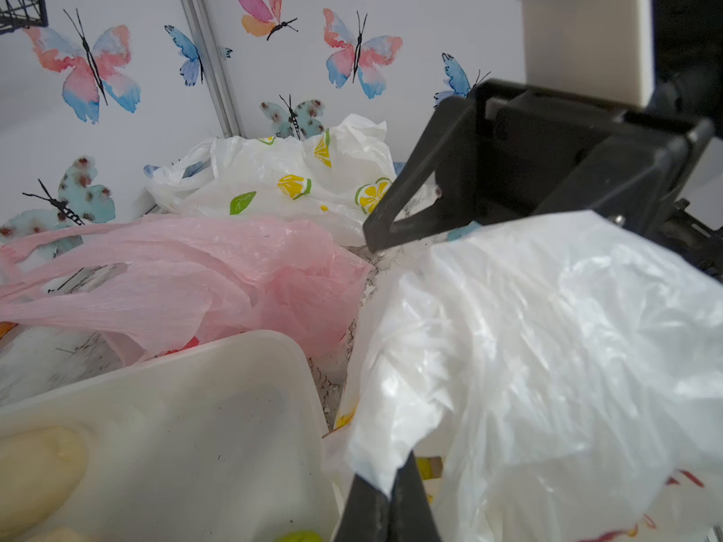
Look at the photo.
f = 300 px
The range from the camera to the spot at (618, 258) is 6.9cm.
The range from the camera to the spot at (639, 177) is 8.4cm.
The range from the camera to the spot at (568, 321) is 6.5cm.
